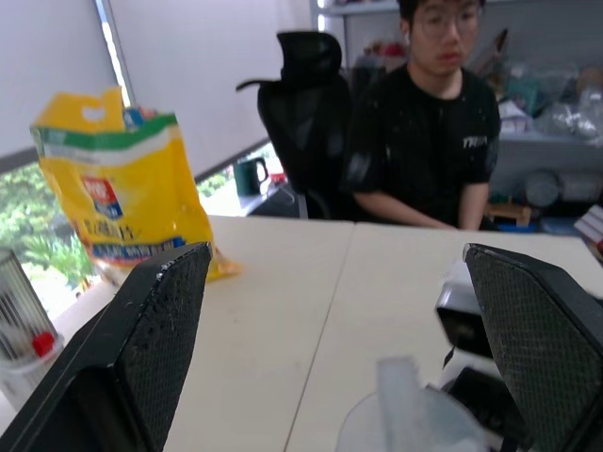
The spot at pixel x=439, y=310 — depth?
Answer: about 17.1 cm
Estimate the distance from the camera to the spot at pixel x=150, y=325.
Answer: about 6.7 cm
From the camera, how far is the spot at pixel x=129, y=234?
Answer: about 49.7 cm
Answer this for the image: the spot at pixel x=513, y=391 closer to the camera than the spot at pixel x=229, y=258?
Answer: yep
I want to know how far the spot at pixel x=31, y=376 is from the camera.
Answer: about 33.7 cm
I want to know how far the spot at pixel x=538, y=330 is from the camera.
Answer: about 7.3 cm
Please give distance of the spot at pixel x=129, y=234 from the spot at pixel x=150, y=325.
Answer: about 47.7 cm
